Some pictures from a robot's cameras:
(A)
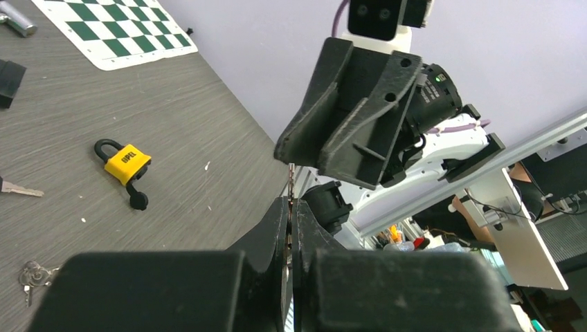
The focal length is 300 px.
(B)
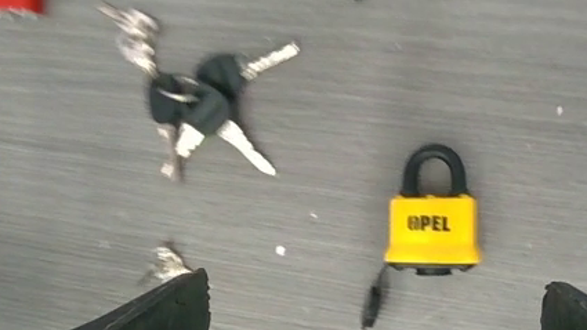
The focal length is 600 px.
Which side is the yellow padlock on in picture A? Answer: left
